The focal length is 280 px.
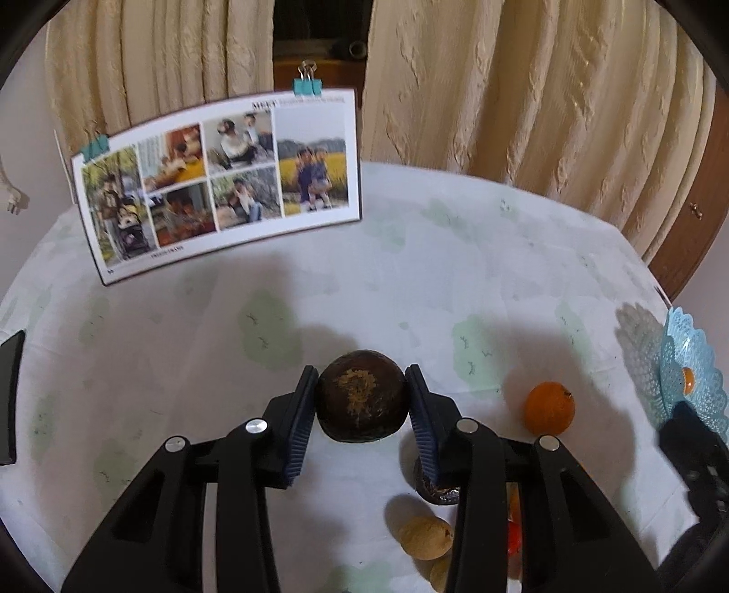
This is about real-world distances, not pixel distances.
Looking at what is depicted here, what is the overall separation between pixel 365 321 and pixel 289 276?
0.251ft

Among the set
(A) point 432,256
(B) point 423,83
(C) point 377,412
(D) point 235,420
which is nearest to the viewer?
(C) point 377,412

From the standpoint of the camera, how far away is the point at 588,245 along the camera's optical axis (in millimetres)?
335

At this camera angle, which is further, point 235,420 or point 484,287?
point 484,287

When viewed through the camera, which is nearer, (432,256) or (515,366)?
(515,366)

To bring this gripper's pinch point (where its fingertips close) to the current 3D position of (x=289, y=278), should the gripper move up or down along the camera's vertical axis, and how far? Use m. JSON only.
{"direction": "up", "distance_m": 0.054}

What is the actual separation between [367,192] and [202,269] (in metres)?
0.212

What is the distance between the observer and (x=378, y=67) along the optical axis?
0.380 m

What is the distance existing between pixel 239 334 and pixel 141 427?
0.103 metres

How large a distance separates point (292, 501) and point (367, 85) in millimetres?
560

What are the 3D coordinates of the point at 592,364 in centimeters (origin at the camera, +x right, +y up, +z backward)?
(21.6, -5.9, -19.3)

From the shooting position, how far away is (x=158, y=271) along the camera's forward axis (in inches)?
8.78

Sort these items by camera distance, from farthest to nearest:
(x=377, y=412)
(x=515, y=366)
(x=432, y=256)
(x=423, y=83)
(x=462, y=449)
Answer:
(x=423, y=83) → (x=432, y=256) → (x=515, y=366) → (x=377, y=412) → (x=462, y=449)

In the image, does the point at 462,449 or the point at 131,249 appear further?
the point at 131,249

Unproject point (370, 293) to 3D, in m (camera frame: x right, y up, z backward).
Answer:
(0.007, 0.006, -0.225)

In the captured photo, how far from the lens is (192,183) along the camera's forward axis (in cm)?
20.3

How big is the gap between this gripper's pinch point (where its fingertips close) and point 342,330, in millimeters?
73

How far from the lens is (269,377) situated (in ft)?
0.559

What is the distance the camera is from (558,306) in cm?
23.7

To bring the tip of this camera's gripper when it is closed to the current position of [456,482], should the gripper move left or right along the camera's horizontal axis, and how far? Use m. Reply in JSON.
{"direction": "right", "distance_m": 0.027}

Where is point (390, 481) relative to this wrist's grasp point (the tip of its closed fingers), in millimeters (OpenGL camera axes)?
(16, -67, -4)

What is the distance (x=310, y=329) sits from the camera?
0.650 feet

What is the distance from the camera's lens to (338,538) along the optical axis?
109 millimetres

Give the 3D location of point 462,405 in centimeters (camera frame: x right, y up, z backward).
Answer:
(6.7, -6.9, -16.8)

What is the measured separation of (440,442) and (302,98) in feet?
0.894

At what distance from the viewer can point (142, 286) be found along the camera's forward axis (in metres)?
0.209

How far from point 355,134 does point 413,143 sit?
1.165 ft
